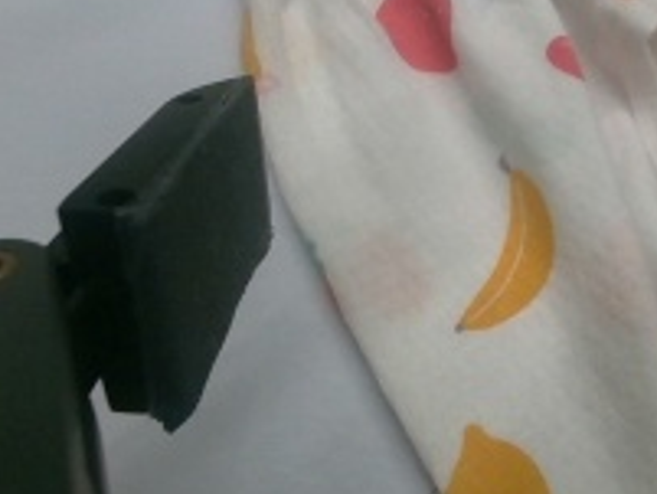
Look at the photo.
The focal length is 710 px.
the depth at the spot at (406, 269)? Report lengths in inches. 6.5
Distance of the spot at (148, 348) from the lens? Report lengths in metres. 0.083
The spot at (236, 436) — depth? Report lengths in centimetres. 14.4
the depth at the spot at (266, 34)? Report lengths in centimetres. 18.5
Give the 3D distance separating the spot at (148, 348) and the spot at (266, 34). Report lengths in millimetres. 122
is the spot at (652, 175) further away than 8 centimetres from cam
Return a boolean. True
